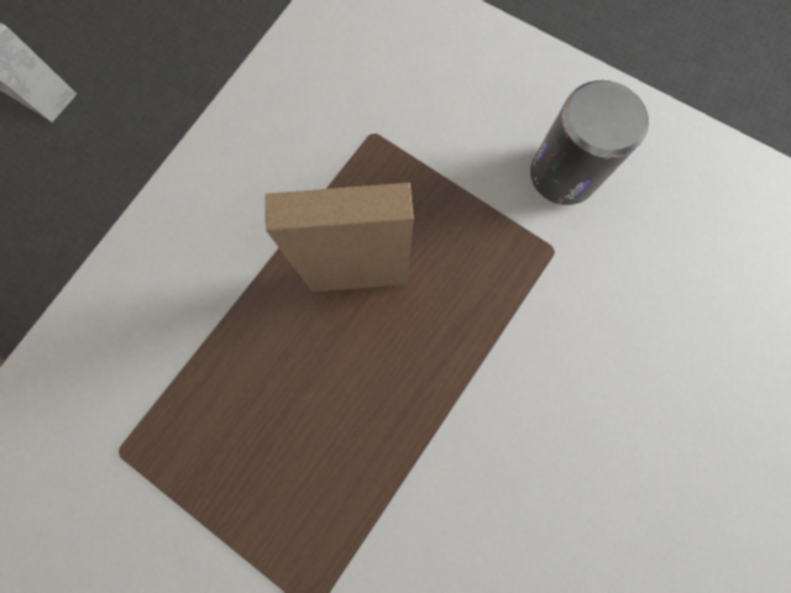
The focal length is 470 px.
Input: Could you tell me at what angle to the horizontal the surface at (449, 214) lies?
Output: 0 degrees
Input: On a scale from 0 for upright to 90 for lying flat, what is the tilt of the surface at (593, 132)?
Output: 90 degrees
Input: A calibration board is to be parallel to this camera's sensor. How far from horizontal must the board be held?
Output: 12 degrees
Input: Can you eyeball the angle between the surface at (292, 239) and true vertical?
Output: 0 degrees
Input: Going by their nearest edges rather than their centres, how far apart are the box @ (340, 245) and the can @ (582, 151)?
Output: 159 mm
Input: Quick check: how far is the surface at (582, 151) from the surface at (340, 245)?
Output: 225 mm
